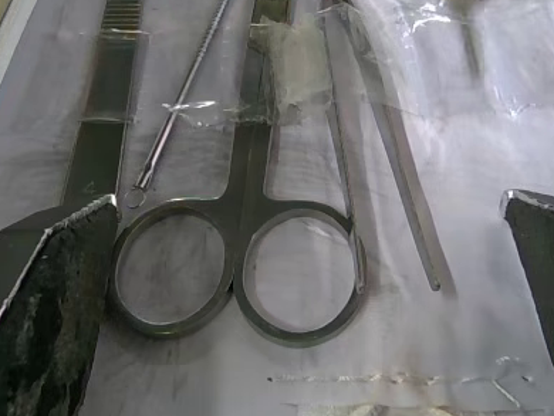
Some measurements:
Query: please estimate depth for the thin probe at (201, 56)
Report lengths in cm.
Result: 12.6 cm
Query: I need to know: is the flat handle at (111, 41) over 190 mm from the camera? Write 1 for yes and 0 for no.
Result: 0
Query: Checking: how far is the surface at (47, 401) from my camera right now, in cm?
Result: 6.8 cm
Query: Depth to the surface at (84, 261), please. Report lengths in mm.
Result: 85 mm
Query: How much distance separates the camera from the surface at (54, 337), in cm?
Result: 7.1 cm
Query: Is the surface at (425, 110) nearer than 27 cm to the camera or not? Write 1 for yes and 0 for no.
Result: 1
